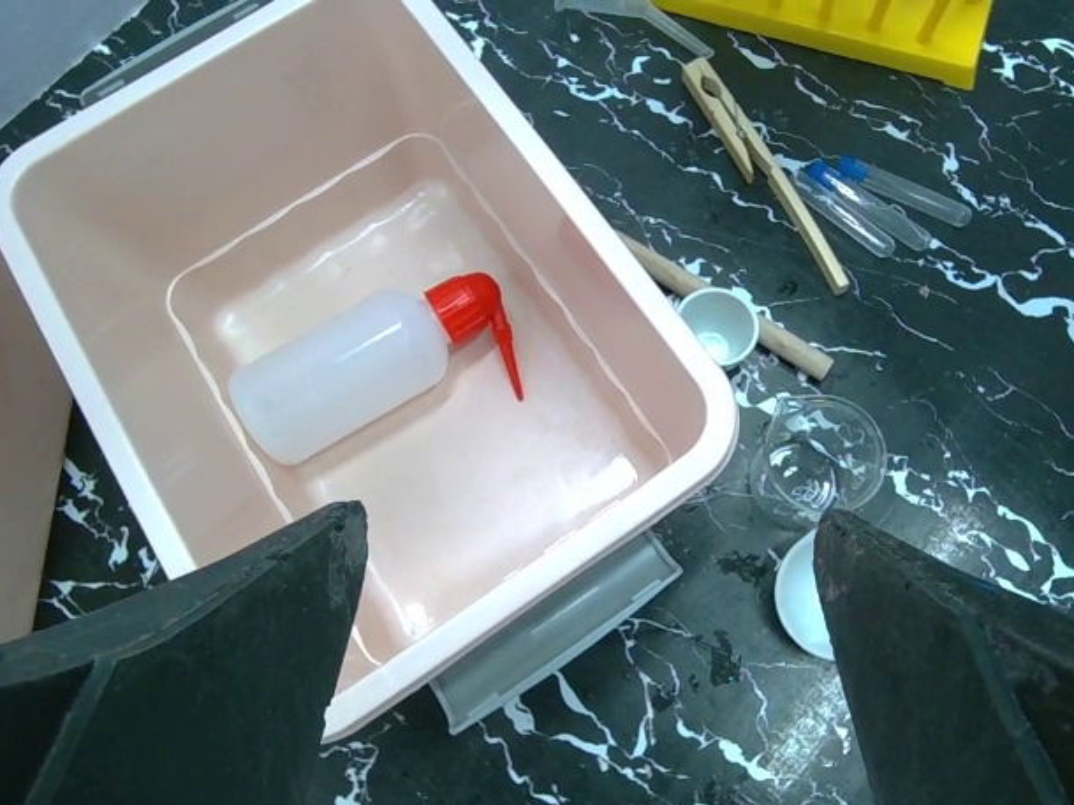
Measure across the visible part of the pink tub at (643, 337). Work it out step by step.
Real span ~ 21.1 cm
Edge pixels: (122, 485), (567, 175)
Span in pixels = sqrt((567 - 122)**2 + (485 - 175)**2) = 542 px
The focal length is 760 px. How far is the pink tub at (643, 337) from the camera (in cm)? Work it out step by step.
Distance from the camera = focal length * real span / span in pixels = 760 * 21.1 / 542 = 29.6 cm
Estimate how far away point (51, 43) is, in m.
0.503
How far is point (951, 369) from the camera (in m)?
0.435
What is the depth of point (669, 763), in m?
0.388
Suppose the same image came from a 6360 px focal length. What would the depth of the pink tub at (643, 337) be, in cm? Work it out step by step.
Distance from the camera = focal length * real span / span in pixels = 6360 * 21.1 / 542 = 247.6 cm
